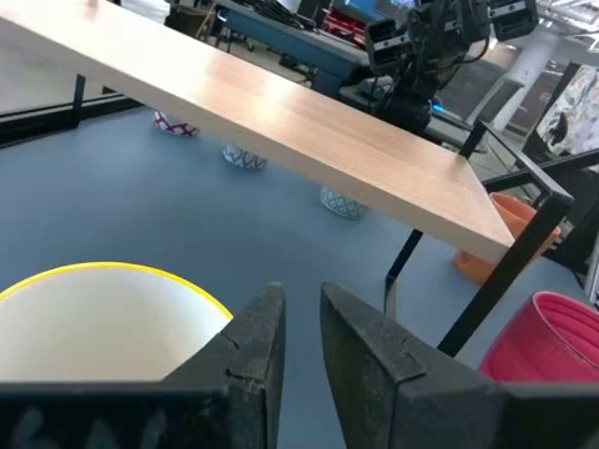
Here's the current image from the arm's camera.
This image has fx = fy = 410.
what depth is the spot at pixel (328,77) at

Around 1087 mm

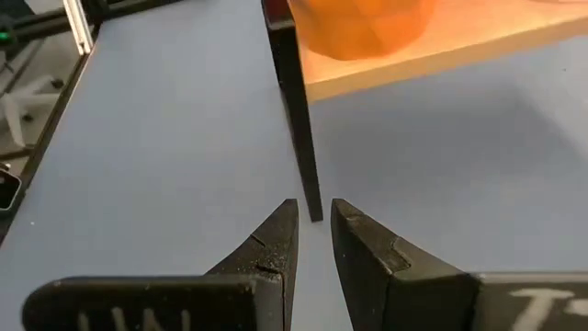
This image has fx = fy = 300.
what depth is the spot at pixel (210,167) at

Around 318 mm

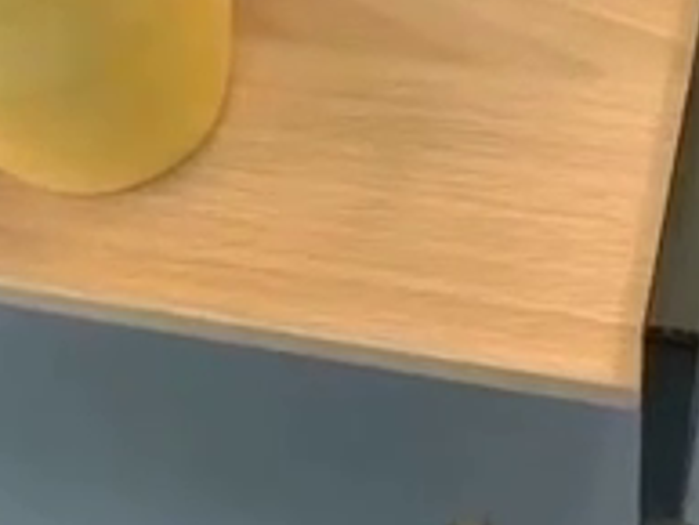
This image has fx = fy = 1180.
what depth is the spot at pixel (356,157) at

Around 278 mm

